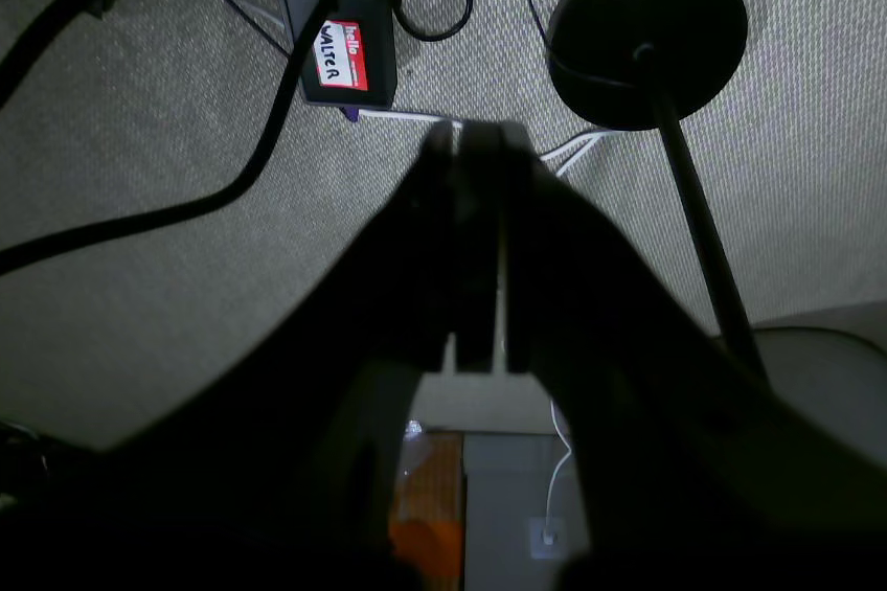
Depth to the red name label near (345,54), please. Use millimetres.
570 mm
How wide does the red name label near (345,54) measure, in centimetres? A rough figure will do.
5 cm
